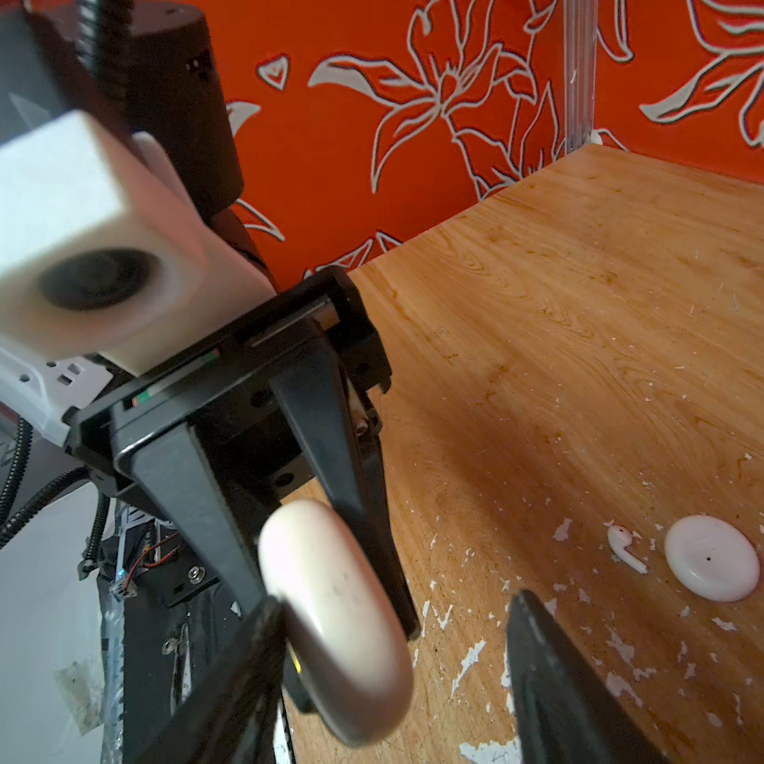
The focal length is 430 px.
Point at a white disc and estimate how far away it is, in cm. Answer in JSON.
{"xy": [710, 558], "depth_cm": 26.6}
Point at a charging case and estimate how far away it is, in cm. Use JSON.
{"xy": [337, 621], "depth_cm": 9.3}
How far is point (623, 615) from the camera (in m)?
0.277
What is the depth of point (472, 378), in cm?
45.3
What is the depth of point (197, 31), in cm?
13.3
